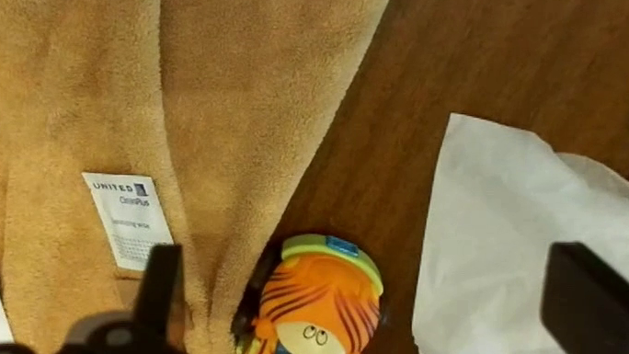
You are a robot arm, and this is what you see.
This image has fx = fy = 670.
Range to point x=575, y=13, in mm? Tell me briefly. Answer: Close to 405 mm.
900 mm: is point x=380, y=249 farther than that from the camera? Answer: no
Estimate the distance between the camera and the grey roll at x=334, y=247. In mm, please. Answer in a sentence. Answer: I can't see the grey roll here.
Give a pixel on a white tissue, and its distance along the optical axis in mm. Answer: x=520, y=247, 464 mm
